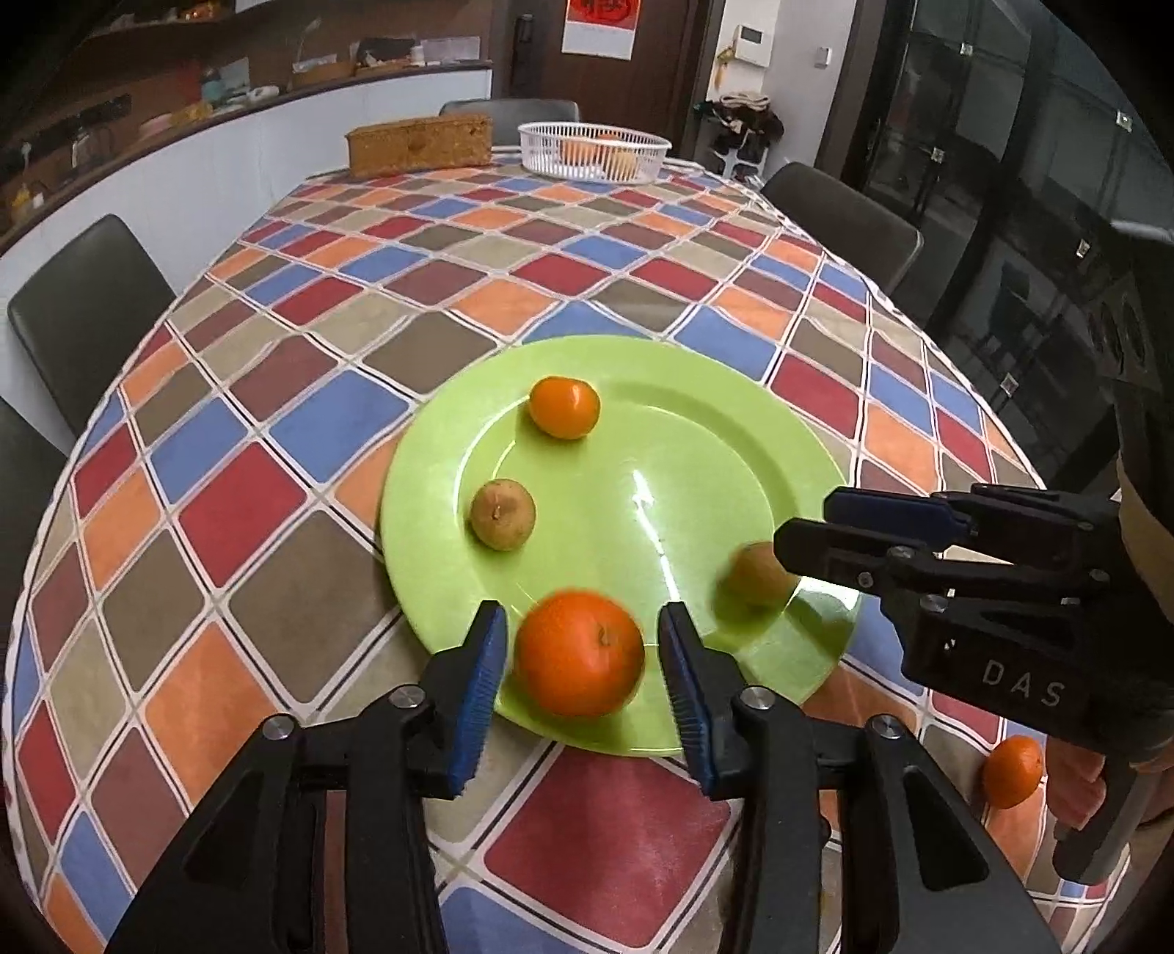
> Moving the orange fruit at (x=577, y=647) and the tan round fruit at (x=503, y=511) only sideways so that one eclipses the other as seen from the camera, which gets eclipsed, the orange fruit at (x=577, y=647) or the tan round fruit at (x=503, y=511)?
the tan round fruit
> If the camera moved only as far as the orange fruit at (x=577, y=647) is away, would it still fall short of the tan round fruit at (x=503, y=511)?
yes
